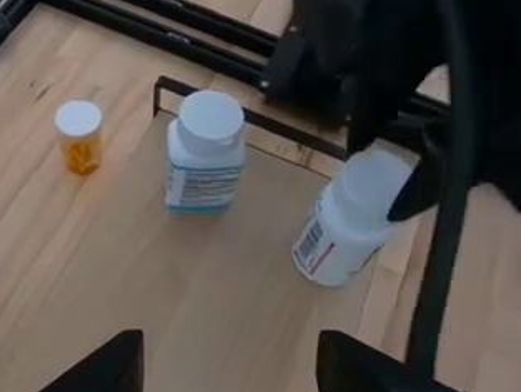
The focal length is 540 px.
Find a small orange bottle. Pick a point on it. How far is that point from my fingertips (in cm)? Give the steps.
Where the fingertips would meet: pixel (238, 359), depth ≈ 11.0 cm
Small orange bottle: pixel (79, 117), depth ≈ 52.2 cm
Ahead = object depth - fingertip depth = 52.2 - 11.0 = 41.2 cm
Right of the fingertips ≈ -11.6 cm
Down from the fingertips ≈ -16.2 cm
Distance = √(ahead² + right² + down²) = √(41.2² + (-11.6)² + (-16.2)²) = 45.8 cm
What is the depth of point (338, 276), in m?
0.35
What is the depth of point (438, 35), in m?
0.20
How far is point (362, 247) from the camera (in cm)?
31.8
